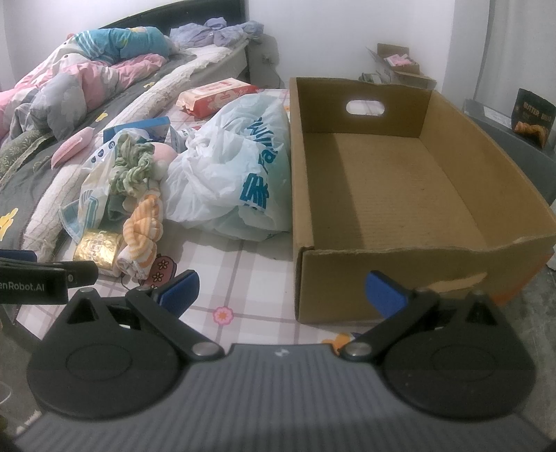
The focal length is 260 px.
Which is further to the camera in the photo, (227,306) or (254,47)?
(254,47)

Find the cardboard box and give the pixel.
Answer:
(389, 194)

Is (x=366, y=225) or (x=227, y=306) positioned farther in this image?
(x=366, y=225)

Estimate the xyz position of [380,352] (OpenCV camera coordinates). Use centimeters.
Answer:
(2.4, 3.4, 5.4)

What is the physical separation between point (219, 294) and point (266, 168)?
0.460 feet

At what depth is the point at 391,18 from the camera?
1.424m

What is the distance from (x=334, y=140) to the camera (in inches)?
18.71

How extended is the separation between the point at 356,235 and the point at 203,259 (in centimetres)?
18.7

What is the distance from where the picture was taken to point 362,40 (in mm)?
1601

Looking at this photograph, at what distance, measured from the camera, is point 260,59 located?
1.789 metres

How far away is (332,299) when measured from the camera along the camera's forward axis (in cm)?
19.4

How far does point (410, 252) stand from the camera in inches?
6.14

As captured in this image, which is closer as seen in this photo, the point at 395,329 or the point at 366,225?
the point at 395,329

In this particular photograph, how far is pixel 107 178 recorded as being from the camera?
0.984ft

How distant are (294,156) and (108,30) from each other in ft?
4.035

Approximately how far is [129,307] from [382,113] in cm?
51.8

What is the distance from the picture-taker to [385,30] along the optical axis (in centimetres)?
151.0

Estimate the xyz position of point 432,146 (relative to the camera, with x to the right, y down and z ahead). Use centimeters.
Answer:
(28.9, -13.0, 43.4)
